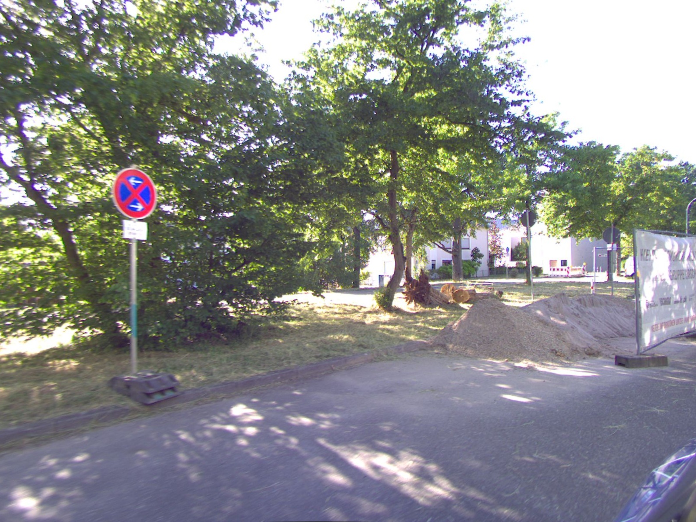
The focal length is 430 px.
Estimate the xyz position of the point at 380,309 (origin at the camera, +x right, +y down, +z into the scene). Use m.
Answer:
(0.98, 1.41, 13.17)

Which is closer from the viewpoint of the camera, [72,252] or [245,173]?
[245,173]

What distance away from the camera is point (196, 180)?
7.05m

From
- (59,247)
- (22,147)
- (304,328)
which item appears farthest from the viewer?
(304,328)

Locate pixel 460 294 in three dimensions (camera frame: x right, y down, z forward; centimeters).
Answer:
(375, 109, 1478)

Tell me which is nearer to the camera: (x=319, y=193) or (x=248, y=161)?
(x=248, y=161)

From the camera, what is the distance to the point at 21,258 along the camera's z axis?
27.1 feet

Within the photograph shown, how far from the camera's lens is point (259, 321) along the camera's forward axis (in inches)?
388

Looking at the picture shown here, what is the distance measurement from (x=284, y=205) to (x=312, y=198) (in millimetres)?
817

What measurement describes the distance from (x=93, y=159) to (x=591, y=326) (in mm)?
9931

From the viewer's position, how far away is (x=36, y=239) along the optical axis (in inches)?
314

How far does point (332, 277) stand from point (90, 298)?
858 inches

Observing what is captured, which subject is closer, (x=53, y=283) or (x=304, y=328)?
(x=53, y=283)

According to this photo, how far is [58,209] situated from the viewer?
5823 millimetres

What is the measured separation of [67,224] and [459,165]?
43.5 ft

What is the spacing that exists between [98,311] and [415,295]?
32.3 ft

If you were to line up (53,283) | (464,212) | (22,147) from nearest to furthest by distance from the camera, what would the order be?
(22,147)
(53,283)
(464,212)

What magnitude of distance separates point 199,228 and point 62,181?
2.56 metres

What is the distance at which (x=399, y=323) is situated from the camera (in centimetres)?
1012

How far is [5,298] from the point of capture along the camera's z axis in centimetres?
675

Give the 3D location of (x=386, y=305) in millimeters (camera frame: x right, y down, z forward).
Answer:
(1138, 1316, 13328)

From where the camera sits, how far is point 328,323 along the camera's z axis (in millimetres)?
10243

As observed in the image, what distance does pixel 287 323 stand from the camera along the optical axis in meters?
10.8
